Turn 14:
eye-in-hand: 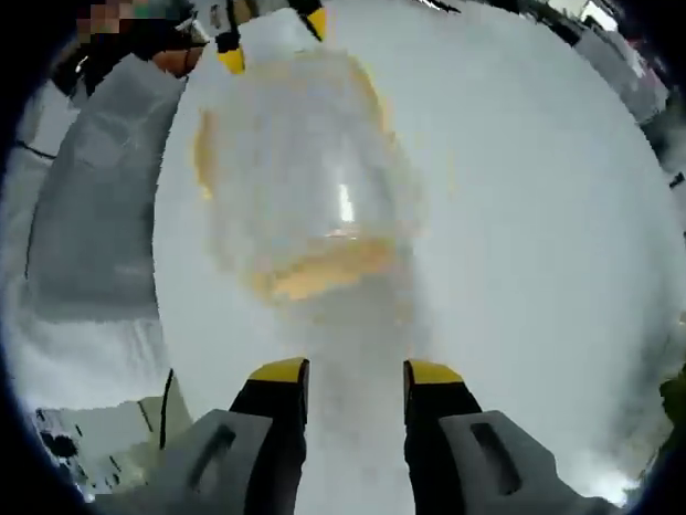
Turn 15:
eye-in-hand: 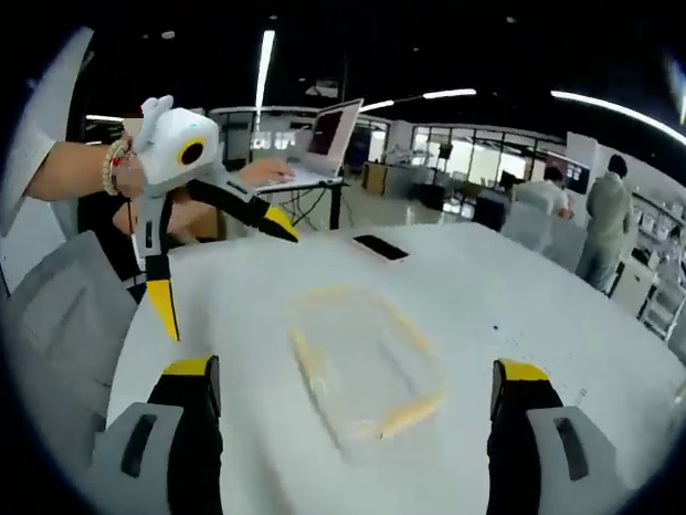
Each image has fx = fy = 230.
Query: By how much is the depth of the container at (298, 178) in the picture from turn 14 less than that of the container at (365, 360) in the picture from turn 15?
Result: 8.5 cm
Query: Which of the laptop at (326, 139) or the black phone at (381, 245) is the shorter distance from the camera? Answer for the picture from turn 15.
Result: the black phone
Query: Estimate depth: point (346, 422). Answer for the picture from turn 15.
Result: 19.2 cm
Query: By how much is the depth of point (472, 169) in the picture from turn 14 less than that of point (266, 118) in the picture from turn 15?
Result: 410.2 cm
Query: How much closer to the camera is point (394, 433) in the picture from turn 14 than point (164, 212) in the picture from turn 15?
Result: 2.5 cm
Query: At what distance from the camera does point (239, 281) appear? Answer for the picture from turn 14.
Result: 17.7 cm
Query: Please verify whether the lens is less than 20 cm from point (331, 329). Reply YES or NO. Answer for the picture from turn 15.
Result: NO
